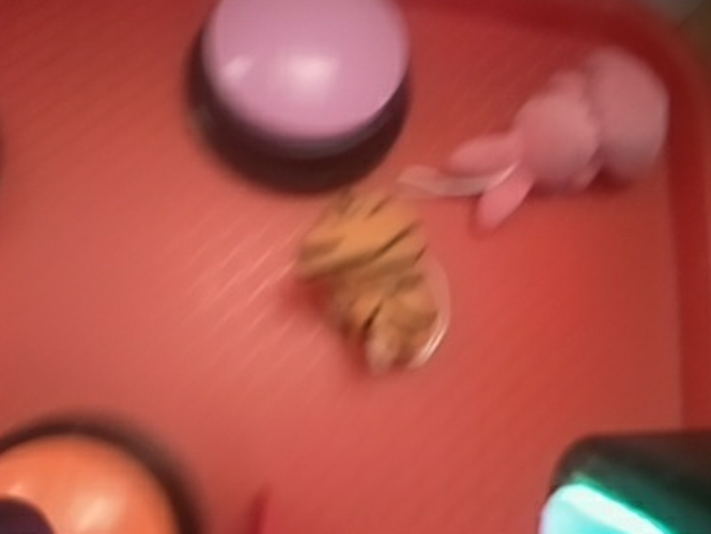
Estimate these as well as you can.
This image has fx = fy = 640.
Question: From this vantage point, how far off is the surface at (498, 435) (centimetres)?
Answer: Roughly 24.5 cm.

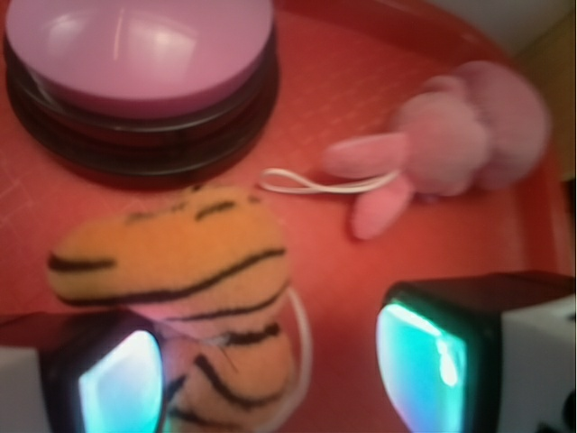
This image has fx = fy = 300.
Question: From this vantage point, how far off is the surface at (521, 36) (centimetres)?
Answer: Roughly 13.5 cm.

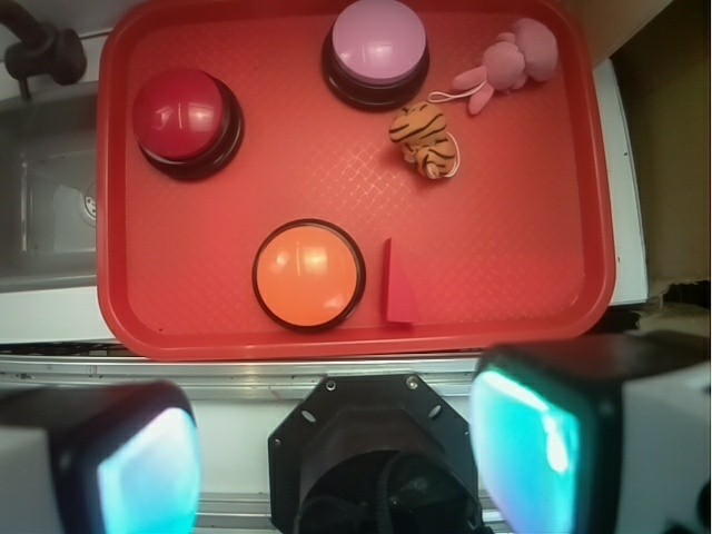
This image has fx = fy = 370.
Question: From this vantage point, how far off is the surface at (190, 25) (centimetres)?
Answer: Roughly 30.4 cm.

